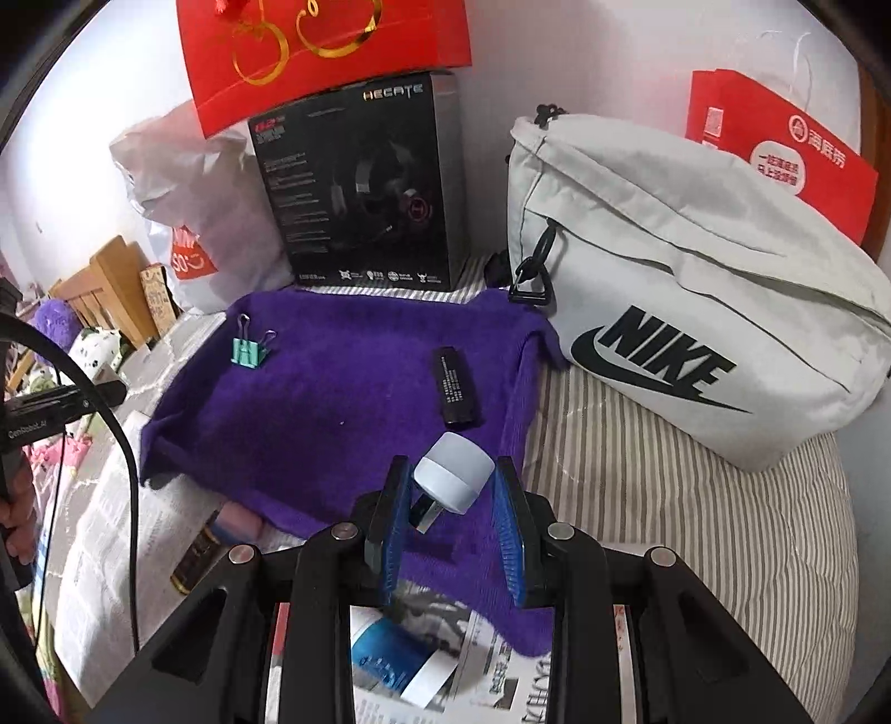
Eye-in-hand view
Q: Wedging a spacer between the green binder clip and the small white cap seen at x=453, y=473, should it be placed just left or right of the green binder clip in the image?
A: right
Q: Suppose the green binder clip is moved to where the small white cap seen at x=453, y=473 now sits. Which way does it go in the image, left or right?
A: right
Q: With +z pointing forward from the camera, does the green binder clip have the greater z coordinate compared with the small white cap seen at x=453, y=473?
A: yes
